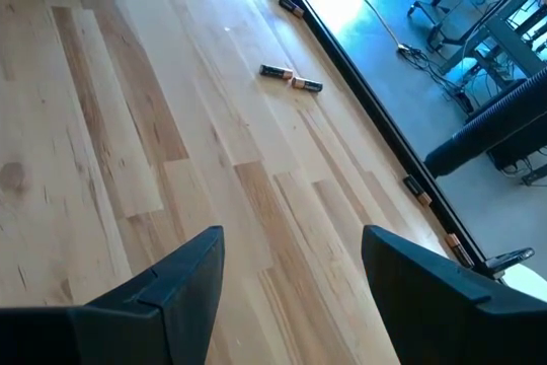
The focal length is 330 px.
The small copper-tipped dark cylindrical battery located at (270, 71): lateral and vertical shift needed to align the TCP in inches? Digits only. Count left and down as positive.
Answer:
(+0.2, -1.5)
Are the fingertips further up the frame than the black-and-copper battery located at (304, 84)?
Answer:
no
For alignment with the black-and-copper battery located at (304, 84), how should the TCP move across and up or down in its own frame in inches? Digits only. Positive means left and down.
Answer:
(-1.7, -0.8)
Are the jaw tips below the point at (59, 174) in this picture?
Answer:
yes
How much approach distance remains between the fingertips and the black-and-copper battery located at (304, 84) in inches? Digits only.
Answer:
16.2
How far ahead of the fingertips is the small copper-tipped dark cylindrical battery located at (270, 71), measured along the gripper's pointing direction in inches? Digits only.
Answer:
15.7
